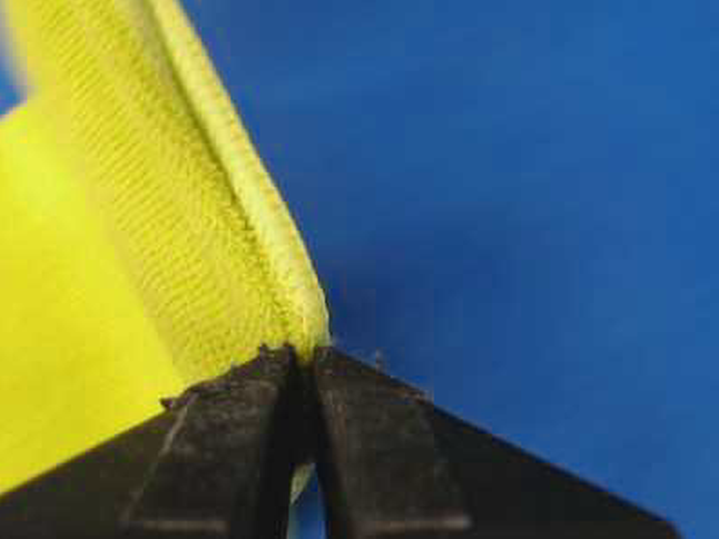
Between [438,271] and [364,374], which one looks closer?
[364,374]

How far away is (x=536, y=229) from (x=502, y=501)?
24.2cm

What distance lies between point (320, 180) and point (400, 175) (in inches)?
0.88

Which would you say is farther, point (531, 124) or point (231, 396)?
point (531, 124)

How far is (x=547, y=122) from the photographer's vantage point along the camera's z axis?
1.126 feet

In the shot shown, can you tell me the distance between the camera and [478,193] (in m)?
0.33

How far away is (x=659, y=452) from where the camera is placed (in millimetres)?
306

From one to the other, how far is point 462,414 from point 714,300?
7.7 cm

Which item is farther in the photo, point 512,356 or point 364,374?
point 512,356

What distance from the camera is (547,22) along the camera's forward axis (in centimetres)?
35.7

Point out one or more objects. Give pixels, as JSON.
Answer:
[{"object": "towel", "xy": [137, 173]}]

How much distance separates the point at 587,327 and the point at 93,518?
245 millimetres

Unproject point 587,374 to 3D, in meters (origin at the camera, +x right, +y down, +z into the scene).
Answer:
(0.060, 0.028, 0.313)

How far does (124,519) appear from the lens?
0.286ft

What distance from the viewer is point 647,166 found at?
33.9 cm

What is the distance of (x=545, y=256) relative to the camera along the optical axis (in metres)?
0.33

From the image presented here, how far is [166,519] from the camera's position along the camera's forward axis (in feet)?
0.29

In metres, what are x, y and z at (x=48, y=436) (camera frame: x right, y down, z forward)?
(-0.076, 0.041, 0.285)
